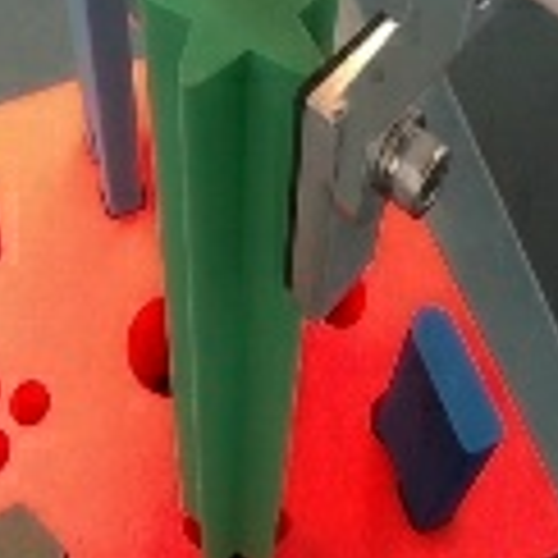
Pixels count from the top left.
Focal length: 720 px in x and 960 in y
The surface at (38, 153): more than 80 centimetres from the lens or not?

no

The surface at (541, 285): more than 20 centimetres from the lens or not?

yes

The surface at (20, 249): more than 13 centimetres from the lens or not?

yes

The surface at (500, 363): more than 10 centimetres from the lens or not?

yes

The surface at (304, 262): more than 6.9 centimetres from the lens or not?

yes

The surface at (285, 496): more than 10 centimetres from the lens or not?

yes

